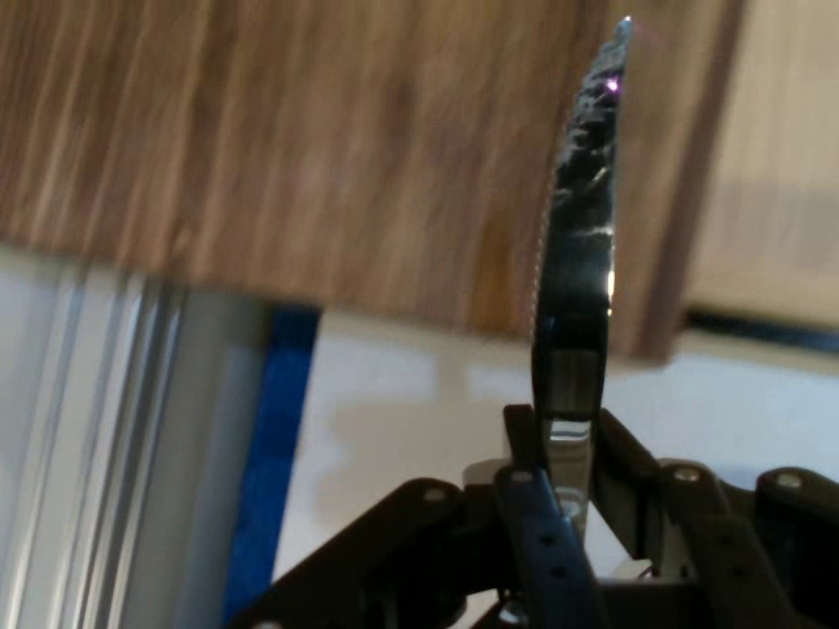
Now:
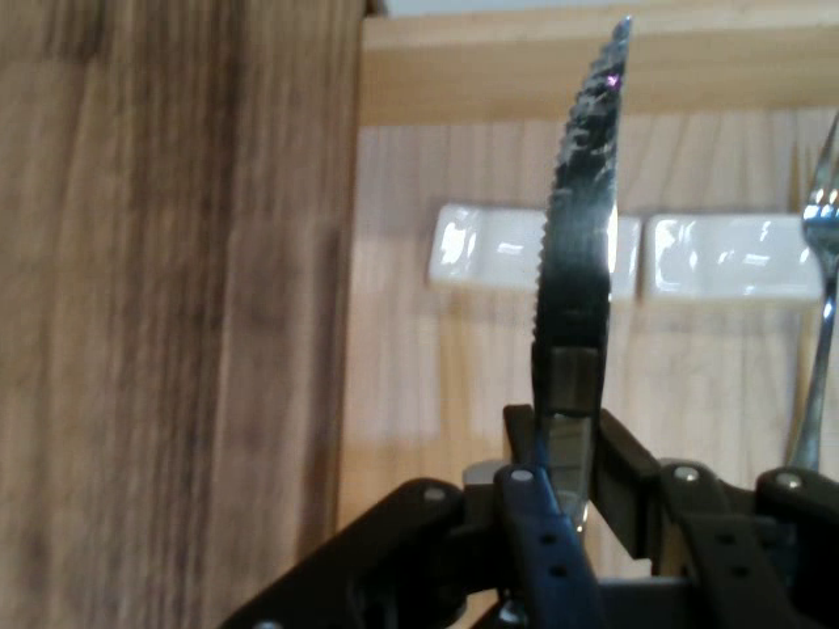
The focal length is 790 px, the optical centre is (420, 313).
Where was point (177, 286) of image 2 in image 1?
out of view
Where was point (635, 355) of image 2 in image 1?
out of view
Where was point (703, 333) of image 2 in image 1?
out of view
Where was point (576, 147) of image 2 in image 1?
moved
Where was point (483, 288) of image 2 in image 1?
out of view
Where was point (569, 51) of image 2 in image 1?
out of view
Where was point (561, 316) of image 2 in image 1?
moved
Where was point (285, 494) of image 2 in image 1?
[676, 60]
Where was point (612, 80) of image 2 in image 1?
moved
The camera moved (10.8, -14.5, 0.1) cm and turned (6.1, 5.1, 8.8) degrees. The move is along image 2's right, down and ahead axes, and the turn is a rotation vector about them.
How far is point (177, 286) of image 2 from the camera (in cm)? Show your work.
In image 1: out of view, so can't triangulate
Estimated depth ≈ 33.5 cm
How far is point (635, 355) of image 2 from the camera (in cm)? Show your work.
In image 1: out of view, so can't triangulate
Estimated depth ≈ 40.6 cm
